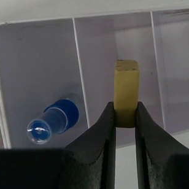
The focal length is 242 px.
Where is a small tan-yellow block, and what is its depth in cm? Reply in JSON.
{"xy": [126, 81], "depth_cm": 12.4}
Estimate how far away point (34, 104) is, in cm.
17.1
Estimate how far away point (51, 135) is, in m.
0.154
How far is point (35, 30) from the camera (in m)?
0.170
